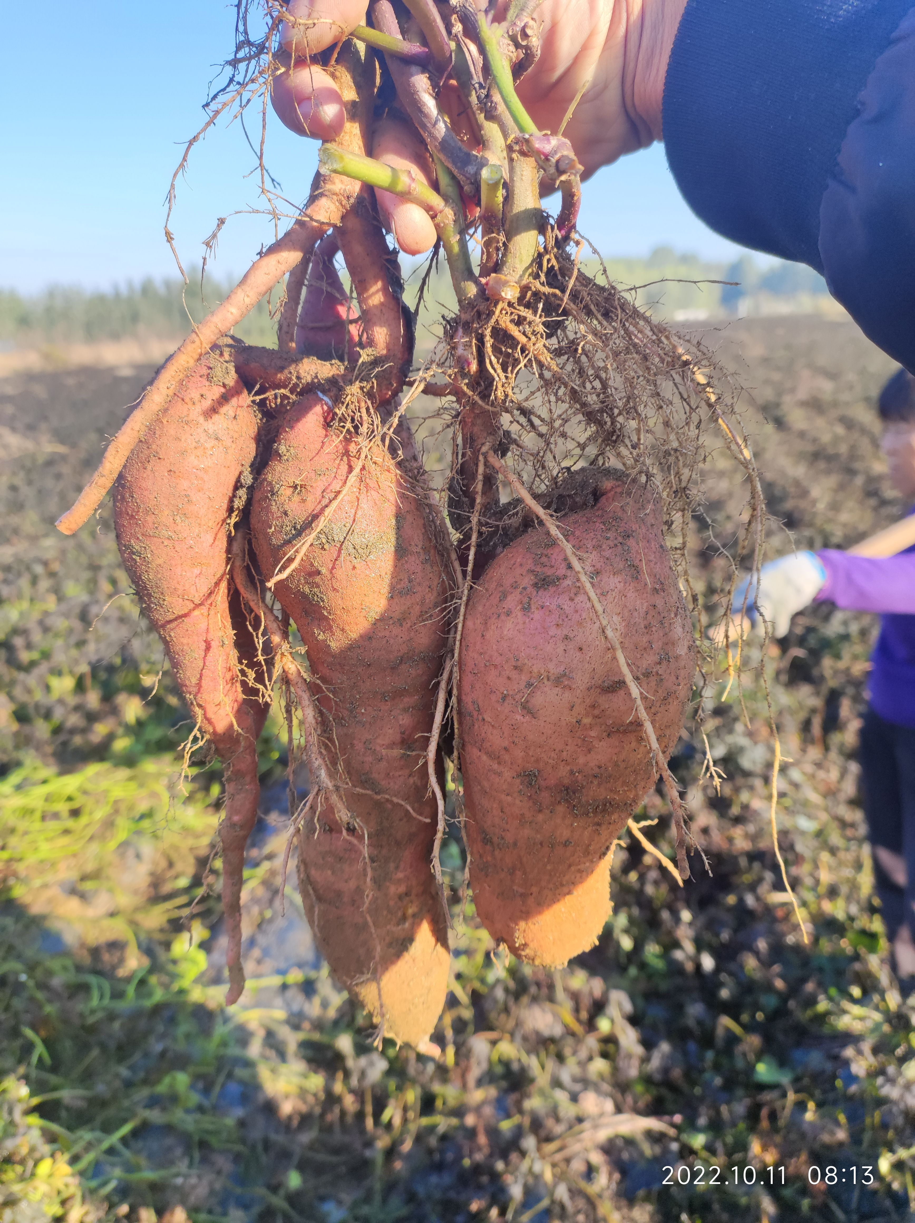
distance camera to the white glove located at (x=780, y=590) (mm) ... 1023
